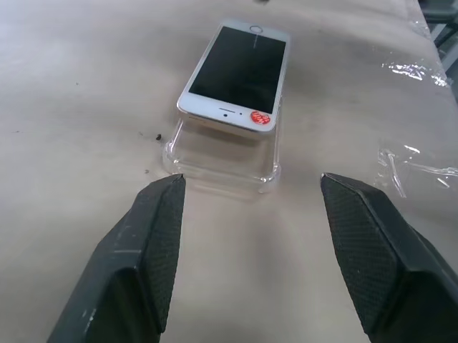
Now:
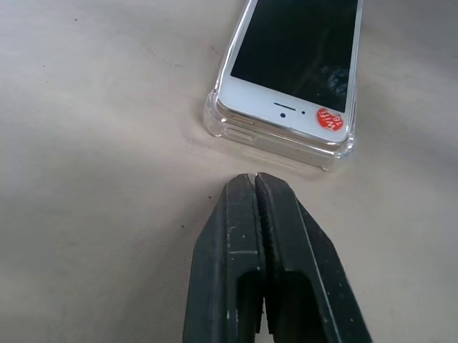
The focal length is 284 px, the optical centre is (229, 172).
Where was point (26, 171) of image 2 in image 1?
out of view
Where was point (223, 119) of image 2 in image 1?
moved
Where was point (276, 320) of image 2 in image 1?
on the gripper
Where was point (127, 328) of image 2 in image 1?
out of view
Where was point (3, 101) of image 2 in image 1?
out of view
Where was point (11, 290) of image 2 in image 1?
out of view
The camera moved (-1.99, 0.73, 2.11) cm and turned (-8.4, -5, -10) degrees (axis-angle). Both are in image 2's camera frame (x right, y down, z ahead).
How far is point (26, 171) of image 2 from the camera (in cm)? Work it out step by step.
Match in image 1: out of view, so can't triangulate
Estimated depth ≈ 9.6 cm
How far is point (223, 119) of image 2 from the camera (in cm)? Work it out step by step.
Match in image 1: it moved, so can't triangulate
Estimated depth ≈ 10.4 cm
